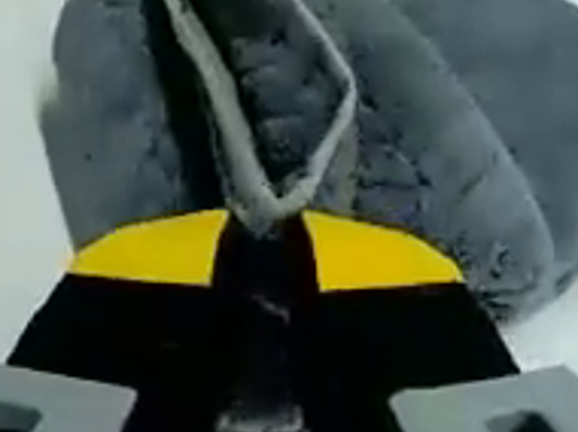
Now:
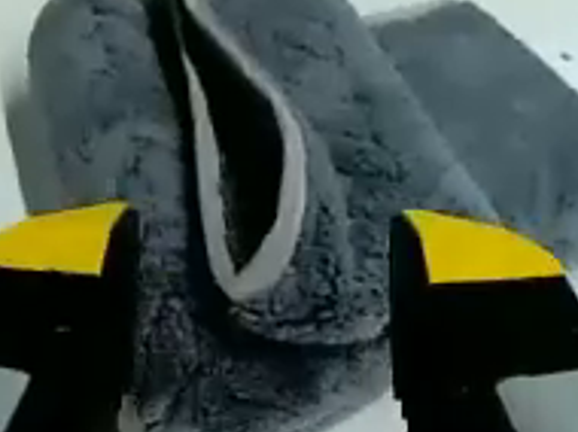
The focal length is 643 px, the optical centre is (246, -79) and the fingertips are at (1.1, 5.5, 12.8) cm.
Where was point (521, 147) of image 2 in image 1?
[569, 98]
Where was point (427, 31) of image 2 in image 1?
out of view
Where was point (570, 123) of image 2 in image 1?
out of view
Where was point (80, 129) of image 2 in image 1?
[103, 122]
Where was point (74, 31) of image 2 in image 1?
[91, 28]
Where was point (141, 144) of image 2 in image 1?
[157, 128]
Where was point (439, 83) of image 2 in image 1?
[476, 45]
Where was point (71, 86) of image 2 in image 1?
[93, 82]
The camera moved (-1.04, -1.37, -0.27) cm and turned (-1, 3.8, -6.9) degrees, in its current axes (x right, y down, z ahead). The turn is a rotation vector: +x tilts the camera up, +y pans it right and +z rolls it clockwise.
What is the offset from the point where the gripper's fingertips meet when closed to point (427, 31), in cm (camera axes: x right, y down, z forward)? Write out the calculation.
In image 1: out of view, so can't triangulate
Depth ≈ 32.2 cm
Right of the camera ≈ 9.4 cm
Down from the camera ≈ 5.8 cm
Offset = (right, down, depth) − fingertips = (9.4, 5.8, 32.2) − (1.1, 5.5, 12.8) = (8.3, 0.3, 19.4) cm
Between the fingers? no
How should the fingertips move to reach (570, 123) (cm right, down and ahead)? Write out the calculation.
In image 1: out of view, so can't triangulate
Depth ≈ 26.7 cm
Right of the camera ≈ 15.3 cm
Down from the camera ≈ 9.6 cm
Offset = (right, down, depth) − fingertips = (15.3, 9.6, 26.7) − (1.1, 5.5, 12.8) = (14.2, 4.1, 13.9) cm
Between the fingers? no
